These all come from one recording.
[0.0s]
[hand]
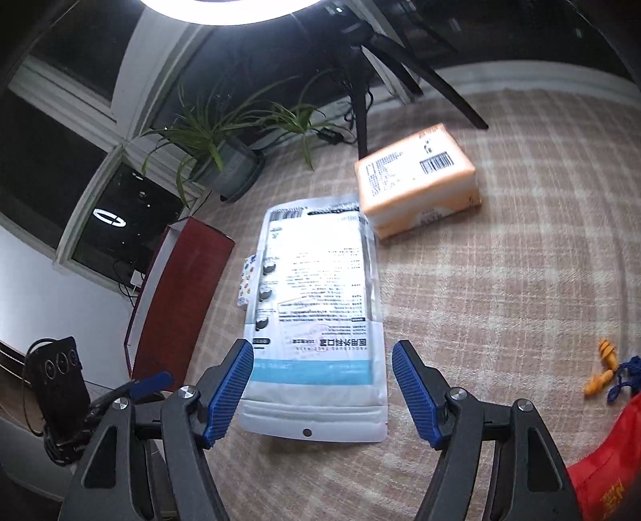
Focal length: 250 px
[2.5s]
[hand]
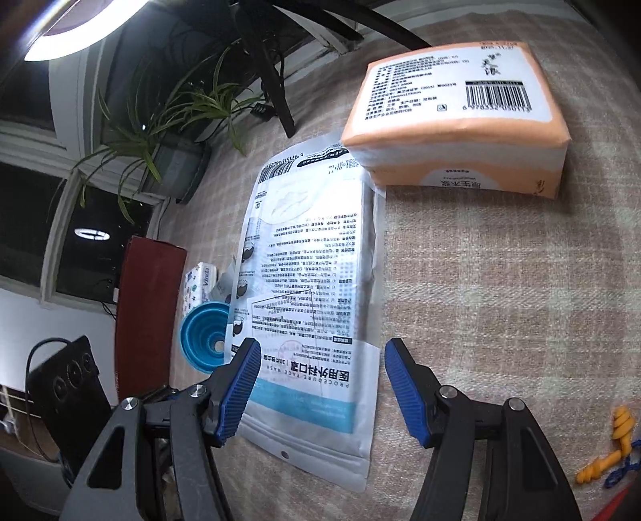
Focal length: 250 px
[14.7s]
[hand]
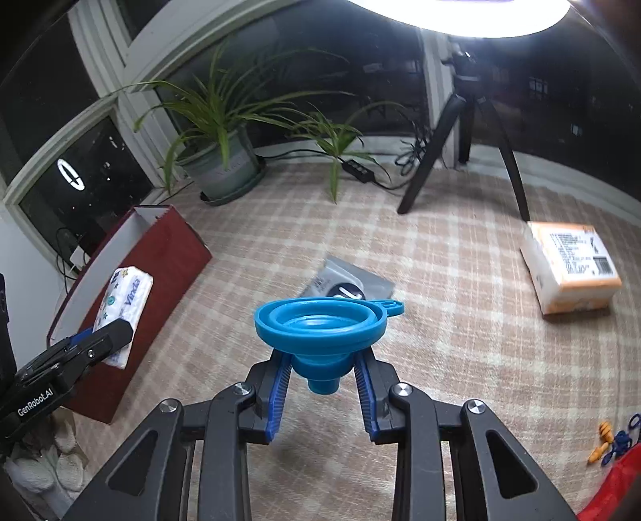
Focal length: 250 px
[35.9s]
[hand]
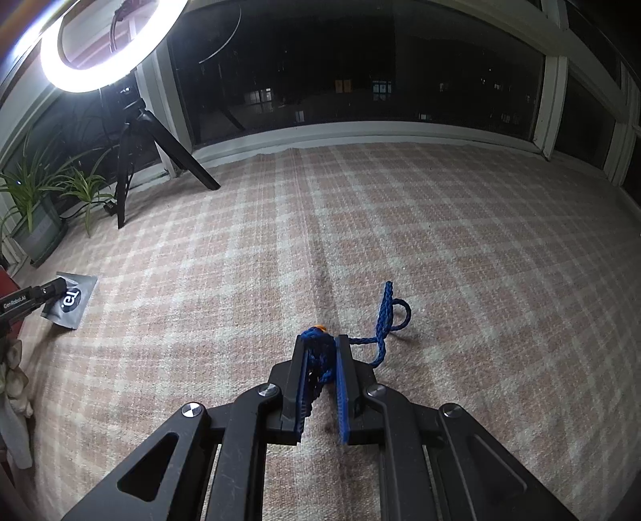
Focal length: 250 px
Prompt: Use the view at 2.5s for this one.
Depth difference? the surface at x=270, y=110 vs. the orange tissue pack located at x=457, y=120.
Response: 0.196 meters

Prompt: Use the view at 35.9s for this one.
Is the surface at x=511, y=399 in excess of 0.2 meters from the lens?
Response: nope

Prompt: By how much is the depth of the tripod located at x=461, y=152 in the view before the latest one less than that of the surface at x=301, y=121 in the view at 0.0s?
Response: 0.045 meters

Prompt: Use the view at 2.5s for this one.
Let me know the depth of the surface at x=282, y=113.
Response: 0.203 meters

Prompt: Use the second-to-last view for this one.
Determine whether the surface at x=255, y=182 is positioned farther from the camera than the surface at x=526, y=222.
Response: yep

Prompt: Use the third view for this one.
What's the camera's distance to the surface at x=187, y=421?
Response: 0.064 meters

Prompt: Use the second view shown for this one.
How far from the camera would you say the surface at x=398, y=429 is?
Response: 0.113 meters

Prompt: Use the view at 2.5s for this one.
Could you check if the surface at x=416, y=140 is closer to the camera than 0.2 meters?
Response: yep

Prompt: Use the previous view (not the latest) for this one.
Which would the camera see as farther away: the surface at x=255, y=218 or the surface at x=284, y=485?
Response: the surface at x=255, y=218

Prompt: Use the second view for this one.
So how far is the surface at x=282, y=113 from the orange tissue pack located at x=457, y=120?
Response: 0.186 meters

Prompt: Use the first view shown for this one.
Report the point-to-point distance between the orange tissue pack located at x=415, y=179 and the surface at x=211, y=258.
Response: 0.347 meters

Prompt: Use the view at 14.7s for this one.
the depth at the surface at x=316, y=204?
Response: 0.338 meters

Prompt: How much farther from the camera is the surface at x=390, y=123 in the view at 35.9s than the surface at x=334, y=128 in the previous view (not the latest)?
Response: 0.078 meters

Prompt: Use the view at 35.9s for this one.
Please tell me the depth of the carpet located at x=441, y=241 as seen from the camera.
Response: 0.208 meters

